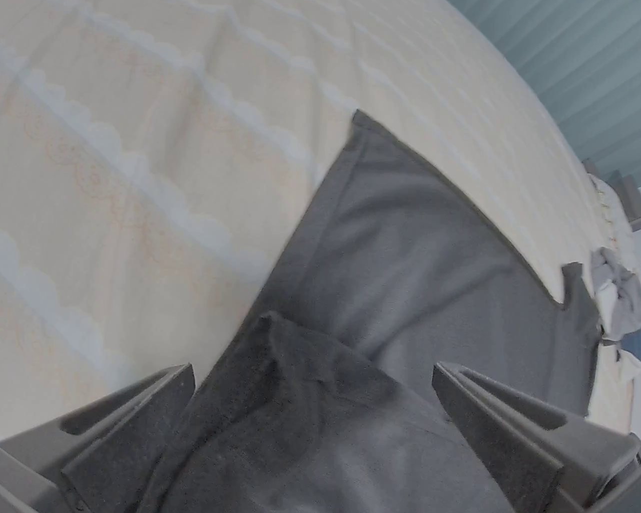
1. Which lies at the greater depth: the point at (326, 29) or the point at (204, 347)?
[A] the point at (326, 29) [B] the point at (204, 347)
[A]
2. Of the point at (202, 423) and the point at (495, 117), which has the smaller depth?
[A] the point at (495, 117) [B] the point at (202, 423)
[B]
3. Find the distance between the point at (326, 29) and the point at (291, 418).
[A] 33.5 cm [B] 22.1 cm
[A]
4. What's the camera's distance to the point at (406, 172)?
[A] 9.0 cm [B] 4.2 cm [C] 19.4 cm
[C]
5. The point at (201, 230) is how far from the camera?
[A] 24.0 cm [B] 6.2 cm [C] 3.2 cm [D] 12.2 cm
[D]
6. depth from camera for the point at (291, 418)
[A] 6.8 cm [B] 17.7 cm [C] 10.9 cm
[C]
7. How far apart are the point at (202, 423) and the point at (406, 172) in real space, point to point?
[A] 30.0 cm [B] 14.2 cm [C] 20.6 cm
[C]
